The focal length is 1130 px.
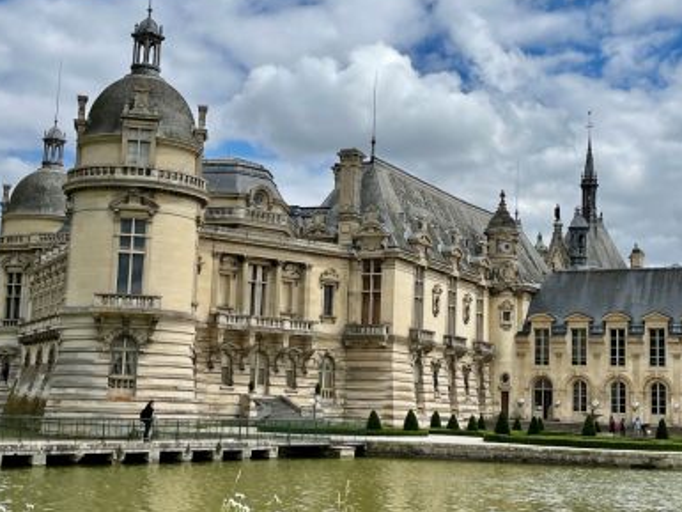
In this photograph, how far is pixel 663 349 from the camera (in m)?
68.0

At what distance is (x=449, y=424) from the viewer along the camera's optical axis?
204 ft

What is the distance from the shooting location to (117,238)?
49.8 m

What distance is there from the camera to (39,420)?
4491 cm

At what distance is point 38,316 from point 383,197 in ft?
65.1

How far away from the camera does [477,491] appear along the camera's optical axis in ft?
103

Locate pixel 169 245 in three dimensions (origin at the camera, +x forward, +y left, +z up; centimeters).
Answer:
(5020, 757, 47)

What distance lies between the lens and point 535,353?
7220cm

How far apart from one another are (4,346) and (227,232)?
18.6 m

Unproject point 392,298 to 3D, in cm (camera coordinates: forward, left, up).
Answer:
(5934, -273, -225)

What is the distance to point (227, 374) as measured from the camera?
182 ft

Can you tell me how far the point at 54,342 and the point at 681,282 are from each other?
124ft

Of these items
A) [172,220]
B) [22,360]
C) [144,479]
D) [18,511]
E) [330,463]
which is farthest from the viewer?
[22,360]

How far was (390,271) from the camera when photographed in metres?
59.7

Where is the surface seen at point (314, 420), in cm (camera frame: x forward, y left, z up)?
(5257, 121, -765)

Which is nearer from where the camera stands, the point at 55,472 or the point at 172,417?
the point at 55,472

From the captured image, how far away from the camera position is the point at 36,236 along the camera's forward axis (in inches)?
2634

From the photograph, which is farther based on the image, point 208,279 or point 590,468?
point 208,279

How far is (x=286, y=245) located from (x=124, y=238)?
1006 cm

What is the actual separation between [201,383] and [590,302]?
2876 centimetres

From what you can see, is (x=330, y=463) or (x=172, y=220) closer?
(x=330, y=463)

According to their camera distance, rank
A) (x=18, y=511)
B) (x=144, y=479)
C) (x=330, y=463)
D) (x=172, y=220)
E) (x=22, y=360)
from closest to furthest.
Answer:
(x=18, y=511)
(x=144, y=479)
(x=330, y=463)
(x=172, y=220)
(x=22, y=360)

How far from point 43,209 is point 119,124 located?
1986 centimetres
